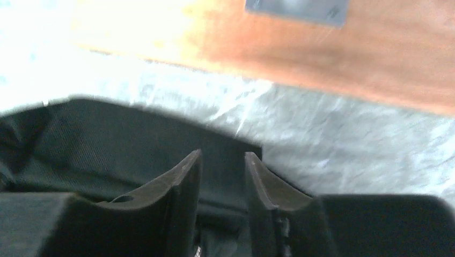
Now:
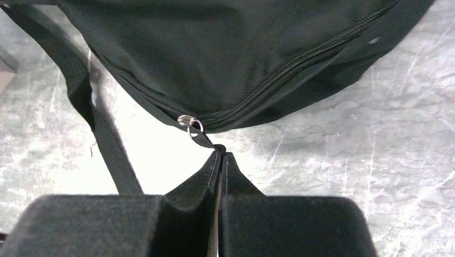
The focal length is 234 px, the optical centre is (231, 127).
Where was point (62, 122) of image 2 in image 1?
out of view
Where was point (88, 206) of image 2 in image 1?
on the gripper
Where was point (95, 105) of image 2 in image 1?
out of view
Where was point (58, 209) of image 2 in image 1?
on the gripper
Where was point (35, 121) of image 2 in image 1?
out of view
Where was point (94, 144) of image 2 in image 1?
out of view
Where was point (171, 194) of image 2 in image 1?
on the gripper
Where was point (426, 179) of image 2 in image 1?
out of view
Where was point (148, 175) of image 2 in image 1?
out of view
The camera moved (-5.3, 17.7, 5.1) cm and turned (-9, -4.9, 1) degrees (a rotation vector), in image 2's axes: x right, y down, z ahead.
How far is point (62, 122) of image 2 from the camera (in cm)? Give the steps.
Same point in image 1: out of view, so can't triangulate
Depth ≈ 24.3 cm
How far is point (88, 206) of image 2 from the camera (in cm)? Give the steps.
Same point in image 1: it moves with the camera, so can't triangulate
Depth ≈ 3.2 cm
